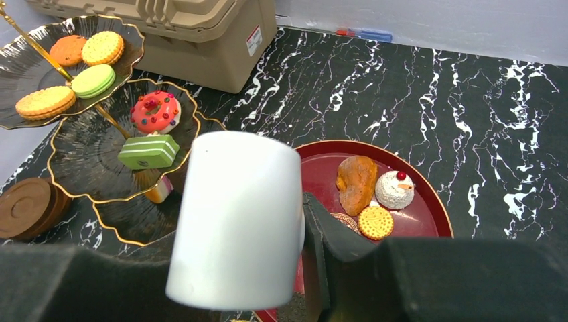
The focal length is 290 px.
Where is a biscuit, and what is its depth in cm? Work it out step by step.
Position in the image: (375, 218)
Edges: (358, 223), (393, 223)
Span in the image = 393 - 358 = 35 px
Real span ~ 4.8 cm
Distance from the camera = focal length * real span / span in the image = 290 * 4.8 / 35 = 39.8 cm
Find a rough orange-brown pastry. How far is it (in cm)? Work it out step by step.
Position in the image: (358, 170)
Edges: (352, 216), (360, 155)
Span in the image = sqrt((360 - 352)**2 + (216 - 155)**2) = 62 px
Real span ~ 9.5 cm
Distance from the camera = focal length * real span / span in the image = 290 * 9.5 / 62 = 44.4 cm
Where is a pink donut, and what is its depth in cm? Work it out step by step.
Position in the image: (157, 110)
Edges: (130, 111), (180, 113)
Span in the image = sqrt((180 - 130)**2 + (113 - 111)**2) = 50 px
Real span ~ 7.1 cm
Distance from the camera = focal length * real span / span in the image = 290 * 7.1 / 50 = 41.2 cm
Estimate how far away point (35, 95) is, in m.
0.281
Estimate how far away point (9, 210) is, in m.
0.498
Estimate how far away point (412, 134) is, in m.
0.486
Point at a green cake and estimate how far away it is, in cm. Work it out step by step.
Position in the image: (149, 152)
Edges: (118, 154), (178, 150)
Span in the image = sqrt((178 - 118)**2 + (154 - 150)**2) = 60 px
Real span ~ 7.4 cm
Distance from the camera = focal length * real span / span in the image = 290 * 7.4 / 60 = 35.8 cm
